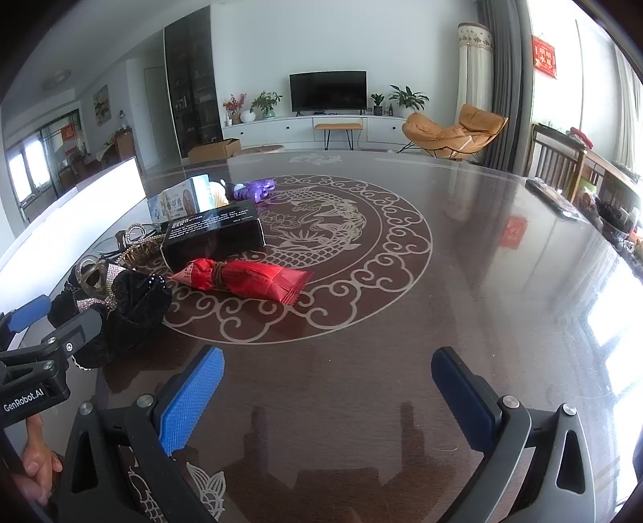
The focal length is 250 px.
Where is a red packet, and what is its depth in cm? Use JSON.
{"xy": [249, 278], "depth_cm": 20.0}
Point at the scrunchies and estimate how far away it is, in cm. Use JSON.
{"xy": [137, 306], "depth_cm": 16.5}
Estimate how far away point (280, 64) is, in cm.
216.7
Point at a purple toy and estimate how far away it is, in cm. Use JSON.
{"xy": [253, 189], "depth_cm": 36.5}
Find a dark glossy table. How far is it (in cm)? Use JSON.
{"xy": [482, 282], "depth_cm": 22.3}
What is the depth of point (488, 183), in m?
0.441
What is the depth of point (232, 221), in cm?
25.6
